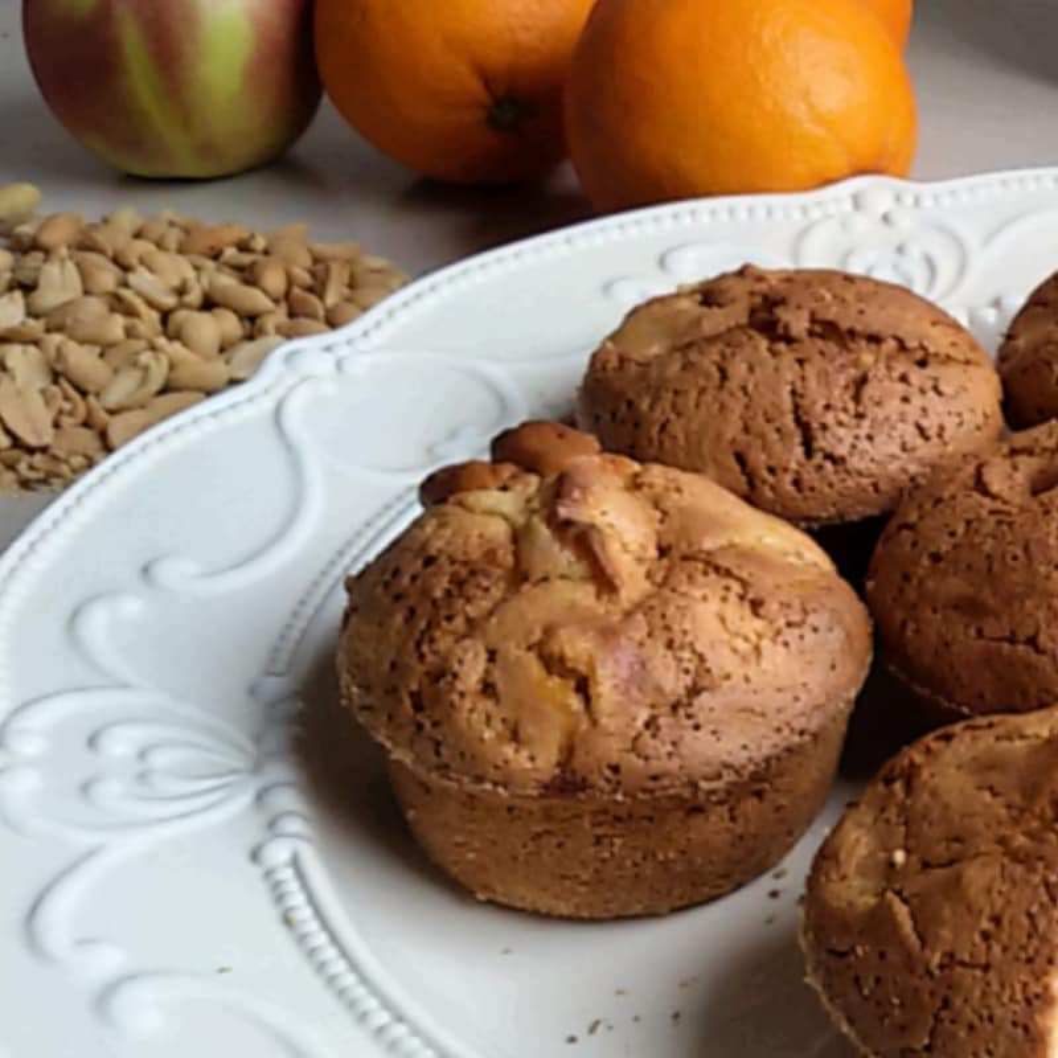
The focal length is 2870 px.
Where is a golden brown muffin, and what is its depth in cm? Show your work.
Pixel: (601, 677)
Opposite edges: (351, 590), (835, 761)
Span in pixels = √((835 - 351)² + (761 - 590)²) = 513 px
Physical span ≈ 7.0 cm
Distance = focal length × physical span / span in pixels = 2870 × 7.0 / 513 = 39.2 cm
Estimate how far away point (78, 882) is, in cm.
38.4
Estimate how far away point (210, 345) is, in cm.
54.6
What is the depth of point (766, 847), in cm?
40.1
